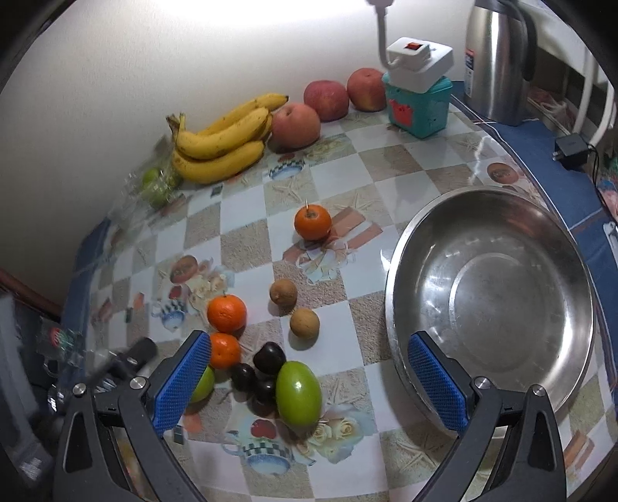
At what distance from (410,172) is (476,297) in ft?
0.523

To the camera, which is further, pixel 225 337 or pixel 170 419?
pixel 225 337

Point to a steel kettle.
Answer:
(496, 58)

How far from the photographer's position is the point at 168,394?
0.064 m

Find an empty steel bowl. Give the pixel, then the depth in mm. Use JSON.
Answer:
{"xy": [491, 294], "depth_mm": 167}

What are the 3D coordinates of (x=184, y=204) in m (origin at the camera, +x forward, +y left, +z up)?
(0.345, 0.203, 0.102)

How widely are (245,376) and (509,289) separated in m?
0.255

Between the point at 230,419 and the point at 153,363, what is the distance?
0.135 meters

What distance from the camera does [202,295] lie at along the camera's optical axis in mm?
255

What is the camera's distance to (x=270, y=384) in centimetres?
17.5

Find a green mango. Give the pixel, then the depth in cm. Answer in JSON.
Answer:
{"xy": [298, 392], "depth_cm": 15.4}

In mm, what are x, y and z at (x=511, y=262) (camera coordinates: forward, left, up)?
(170, -201, 3)

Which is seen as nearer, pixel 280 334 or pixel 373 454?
pixel 373 454

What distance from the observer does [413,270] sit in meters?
0.187

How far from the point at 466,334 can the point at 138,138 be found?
0.623m

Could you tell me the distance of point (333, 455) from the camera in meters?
0.149

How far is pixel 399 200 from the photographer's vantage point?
232mm

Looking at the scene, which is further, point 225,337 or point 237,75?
point 237,75

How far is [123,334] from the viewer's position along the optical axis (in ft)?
0.896

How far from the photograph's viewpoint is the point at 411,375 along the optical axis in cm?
13.9
